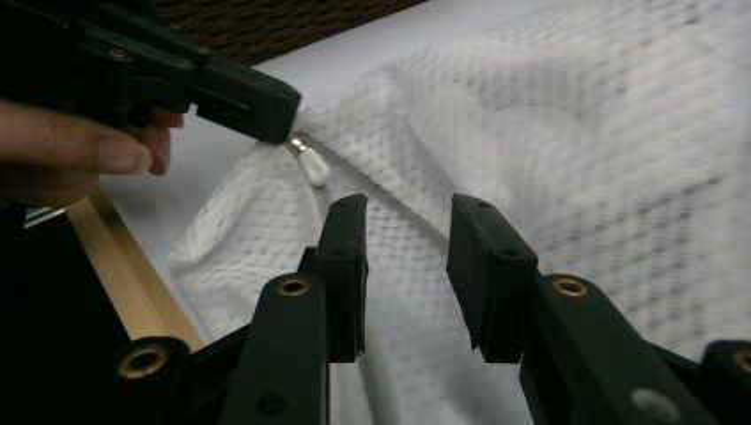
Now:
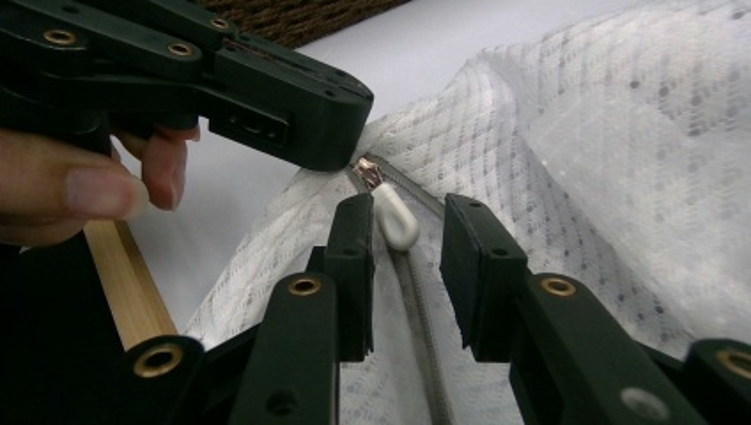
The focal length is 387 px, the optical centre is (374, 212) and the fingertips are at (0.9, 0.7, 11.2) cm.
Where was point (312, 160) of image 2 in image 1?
[264, 135]
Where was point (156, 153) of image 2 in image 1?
[151, 134]
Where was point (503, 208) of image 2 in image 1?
[393, 166]
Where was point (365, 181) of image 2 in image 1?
[298, 149]
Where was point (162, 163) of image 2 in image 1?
[156, 141]
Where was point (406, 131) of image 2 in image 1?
[321, 117]
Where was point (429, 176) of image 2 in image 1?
[338, 145]
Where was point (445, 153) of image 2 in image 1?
[349, 131]
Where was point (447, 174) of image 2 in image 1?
[350, 144]
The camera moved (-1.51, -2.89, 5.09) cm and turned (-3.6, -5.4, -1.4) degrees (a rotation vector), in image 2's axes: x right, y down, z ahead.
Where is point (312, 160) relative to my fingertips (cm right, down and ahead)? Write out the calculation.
Same point in image 1: (264, 135)
Lens distortion: small
With the camera's turn undone = (264, 135) rotated by (3.6, 5.4, 1.4) degrees = (303, 109)
Disparity in y = 109 - 160 = -51 px
Pixels from centre = 109 - 212 = -103 px
Depth = (focal length * move down - pixels from centre * move ahead) / disparity = (387 * (-2.89) - (-103) * 5.09) / (-51) = (-1118.43 - (-524.27)) / (-51) = -594.16 / (-51) = 11.7 cm
Right of the camera = (x - centre x) * depth / focal length = (312 - 374) * 11.7 / 387 = -1.9 cm
Down from the camera = (y - centre y) * depth / focal length = (160 - 212) * 11.7 / 387 = -1.6 cm
From the fingertips = (right, down, depth) - fingertips = (-1.9, -1.6, 11.7) - (0.9, 0.7, 11.2) = (-2.8, -2.3, 0.5) cm
If I closed now, would that point be between the fingertips? no
